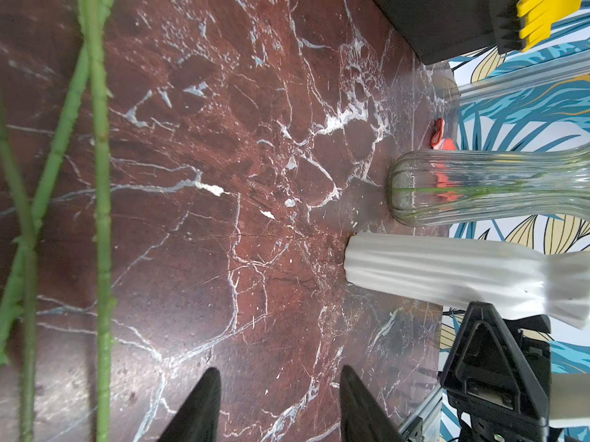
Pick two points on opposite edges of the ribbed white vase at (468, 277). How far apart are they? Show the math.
Actual span: about 5.5 cm
Edge pixels: (465, 308), (473, 240)
Span in pixels = sqrt((473 - 465)^2 + (308 - 240)^2) = 68 px
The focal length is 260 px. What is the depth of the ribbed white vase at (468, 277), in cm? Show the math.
Depth = focal length * actual span / span in pixels = 260 * 5.5 / 68 = 21.0 cm
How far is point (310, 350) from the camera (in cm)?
25.6
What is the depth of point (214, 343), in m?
0.176
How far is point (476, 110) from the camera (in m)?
0.717
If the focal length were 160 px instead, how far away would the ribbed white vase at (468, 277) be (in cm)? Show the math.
Depth = focal length * actual span / span in pixels = 160 * 5.5 / 68 = 12.9 cm
